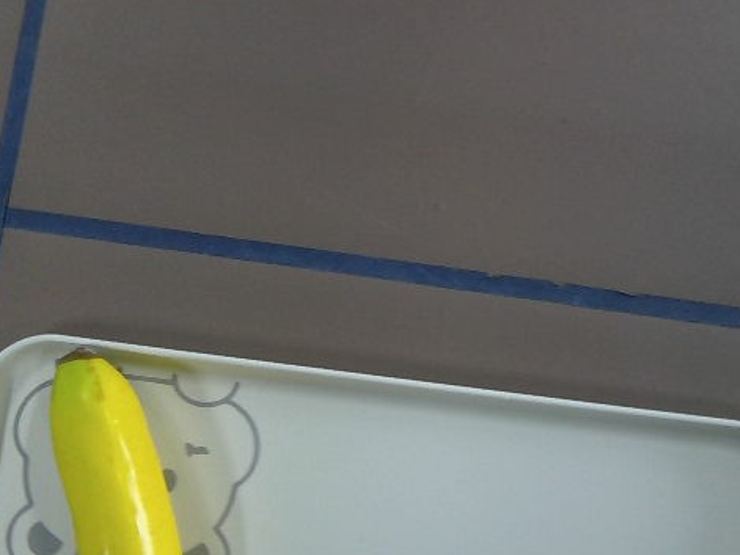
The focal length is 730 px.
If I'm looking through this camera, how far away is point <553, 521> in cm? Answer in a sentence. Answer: Along the camera's viewing axis, point <553, 521> is 32.7 centimetres out.
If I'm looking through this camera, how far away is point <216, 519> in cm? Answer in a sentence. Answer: Along the camera's viewing axis, point <216, 519> is 33.3 centimetres out.
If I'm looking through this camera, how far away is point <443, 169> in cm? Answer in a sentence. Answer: Along the camera's viewing axis, point <443, 169> is 34.6 centimetres out.
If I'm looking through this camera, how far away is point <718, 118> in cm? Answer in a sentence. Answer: Along the camera's viewing axis, point <718, 118> is 34.3 centimetres out.
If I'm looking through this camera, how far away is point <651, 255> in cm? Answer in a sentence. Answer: Along the camera's viewing axis, point <651, 255> is 33.8 centimetres out.
